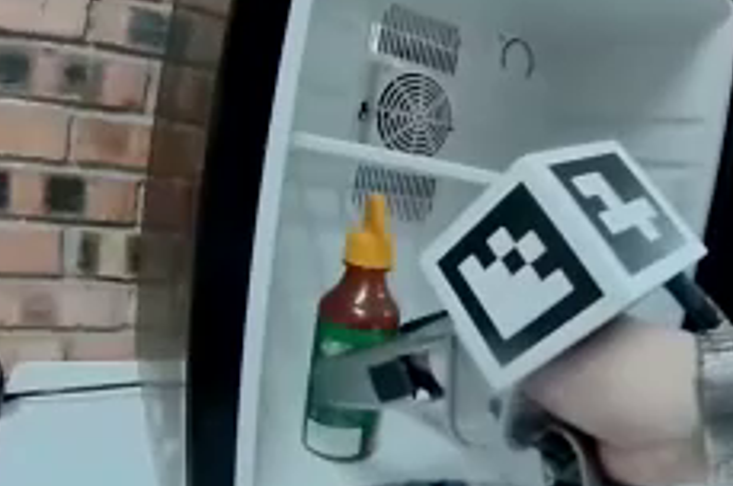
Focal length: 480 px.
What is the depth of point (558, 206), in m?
0.17
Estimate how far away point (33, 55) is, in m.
0.38
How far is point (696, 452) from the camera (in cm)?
17.1
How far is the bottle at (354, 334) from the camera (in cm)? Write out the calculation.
True size ≈ 18.0 cm
Edges: (330, 459), (382, 195)
Size in the image = √((382 − 330)² + (459 − 195)²) = 269 px
Distance from the camera = focal length × true size / size in the image = 480 × 18.0 / 269 = 32.1 cm
